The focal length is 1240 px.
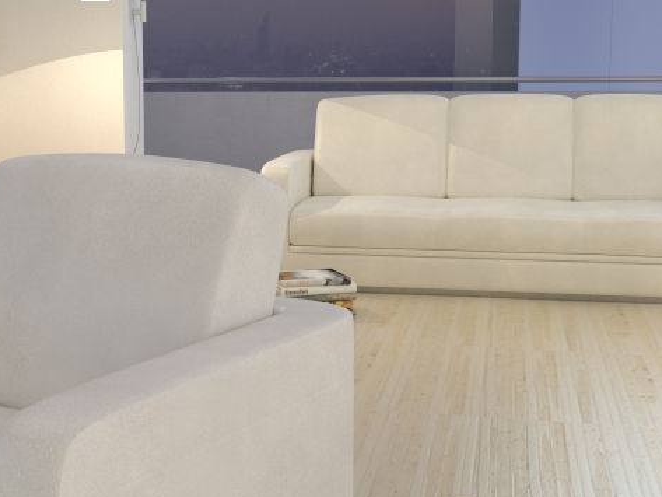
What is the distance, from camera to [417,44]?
1480 centimetres

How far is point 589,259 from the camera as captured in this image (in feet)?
17.7

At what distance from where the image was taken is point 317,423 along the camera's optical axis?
2.17 m

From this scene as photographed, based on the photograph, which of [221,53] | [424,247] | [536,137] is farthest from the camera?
[221,53]

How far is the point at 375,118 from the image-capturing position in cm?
608

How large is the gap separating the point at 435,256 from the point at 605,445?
6.98 feet

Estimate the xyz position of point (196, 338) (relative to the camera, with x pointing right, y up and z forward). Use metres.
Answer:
(-0.23, -0.15, 2.13)

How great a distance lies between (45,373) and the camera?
2264 mm

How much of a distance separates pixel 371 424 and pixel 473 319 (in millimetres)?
1534

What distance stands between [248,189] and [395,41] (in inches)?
499

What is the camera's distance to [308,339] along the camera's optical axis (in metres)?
2.13

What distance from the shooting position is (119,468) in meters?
1.67

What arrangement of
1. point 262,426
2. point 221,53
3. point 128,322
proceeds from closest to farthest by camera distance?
point 262,426, point 128,322, point 221,53

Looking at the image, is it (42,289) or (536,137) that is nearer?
(42,289)

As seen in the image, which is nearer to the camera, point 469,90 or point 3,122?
point 3,122

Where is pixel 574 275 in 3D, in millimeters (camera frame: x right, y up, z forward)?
(1022, -110, 5423)

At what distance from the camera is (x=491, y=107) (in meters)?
6.02

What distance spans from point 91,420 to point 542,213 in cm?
402

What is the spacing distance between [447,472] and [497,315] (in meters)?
1.99

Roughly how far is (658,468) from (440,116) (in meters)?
3.04

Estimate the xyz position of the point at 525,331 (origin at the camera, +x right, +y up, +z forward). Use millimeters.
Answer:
(732, -312, 4853)

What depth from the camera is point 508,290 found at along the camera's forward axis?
18.0ft

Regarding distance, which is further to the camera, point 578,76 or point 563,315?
point 578,76
